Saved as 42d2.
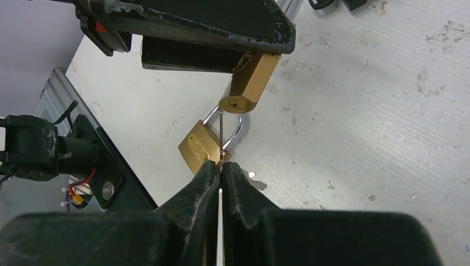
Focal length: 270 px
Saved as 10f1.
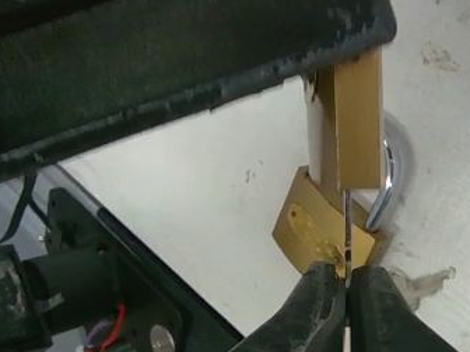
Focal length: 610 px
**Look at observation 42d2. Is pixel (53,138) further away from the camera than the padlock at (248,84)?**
Yes.

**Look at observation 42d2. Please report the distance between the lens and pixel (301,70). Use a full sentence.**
Measured from the camera, pixel (301,70) is 30.4 cm away.

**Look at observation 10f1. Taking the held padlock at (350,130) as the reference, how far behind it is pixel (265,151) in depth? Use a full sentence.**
Behind the held padlock at (350,130), at a greater camera distance, sits pixel (265,151), by 26.0 cm.

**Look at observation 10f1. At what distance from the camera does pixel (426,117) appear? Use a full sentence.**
The z-distance from the camera to pixel (426,117) is 28.6 cm.

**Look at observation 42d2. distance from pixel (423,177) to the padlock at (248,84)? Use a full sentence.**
In the real scene, pixel (423,177) and the padlock at (248,84) are separated by 19.3 cm, point to point.

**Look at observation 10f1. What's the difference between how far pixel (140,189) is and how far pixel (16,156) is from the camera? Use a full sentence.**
The difference in camera distance, pixel (140,189) minus pixel (16,156), is 38.7 cm.

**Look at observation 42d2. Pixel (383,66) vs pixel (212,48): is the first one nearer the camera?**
No.

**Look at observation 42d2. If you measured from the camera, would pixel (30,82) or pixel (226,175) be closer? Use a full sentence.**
Looking at pixel (30,82) and pixel (226,175), what sits nearer the lens is pixel (226,175).

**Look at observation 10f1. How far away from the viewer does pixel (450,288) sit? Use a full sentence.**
The distance between the lens and pixel (450,288) is 28.8 cm.

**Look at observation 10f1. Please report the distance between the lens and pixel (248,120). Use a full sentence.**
The distance between the lens and pixel (248,120) is 38.5 cm.

